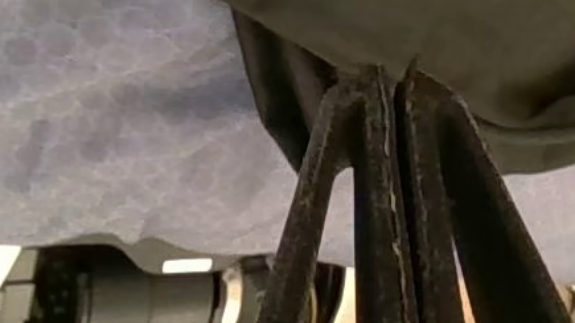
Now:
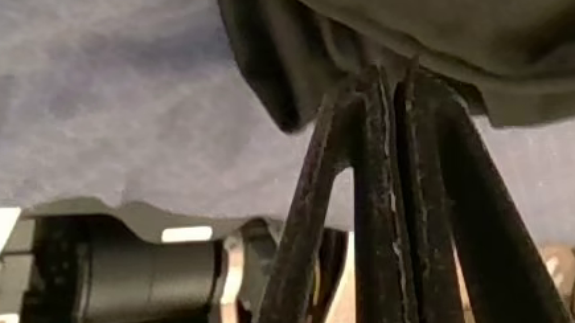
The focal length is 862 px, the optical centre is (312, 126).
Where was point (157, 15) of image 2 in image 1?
[186, 67]
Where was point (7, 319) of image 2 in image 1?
out of view
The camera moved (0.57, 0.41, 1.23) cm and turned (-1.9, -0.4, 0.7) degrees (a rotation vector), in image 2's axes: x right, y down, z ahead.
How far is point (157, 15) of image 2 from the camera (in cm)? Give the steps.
Match in image 1: (186, 67)
Lens distortion: small
With the camera's turn undone = (186, 67) rotated by (1.9, 0.4, -0.7) degrees = (191, 40)
Disparity in x = 191 - 157 = 34 px
Pixels from centre = 191 - 312 = -121 px
Depth = (focal length × move right - pixels from centre × move ahead) / disparity = (862 × 0.57 - (-121) × 1.23) / 34 = (491.34 - (-148.83)) / 34 = 640.17 / 34 = 18.8 cm
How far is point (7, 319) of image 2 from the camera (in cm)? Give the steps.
Match in image 1: out of view, so can't triangulate
Depth by eye ≈ 71.6 cm
